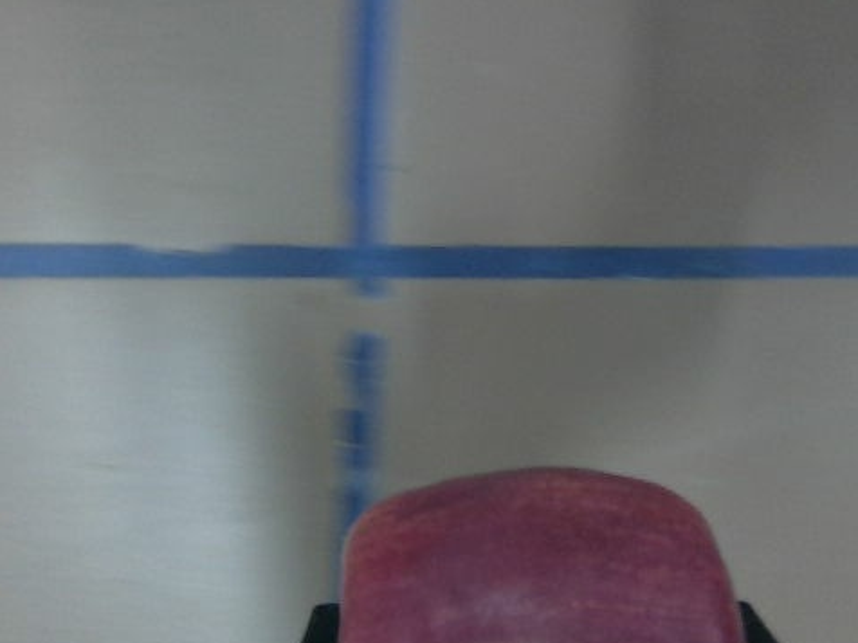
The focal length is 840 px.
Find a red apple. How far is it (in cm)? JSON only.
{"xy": [541, 622], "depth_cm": 12.9}
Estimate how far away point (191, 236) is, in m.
0.256
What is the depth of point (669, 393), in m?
0.279
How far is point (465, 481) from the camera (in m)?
0.152
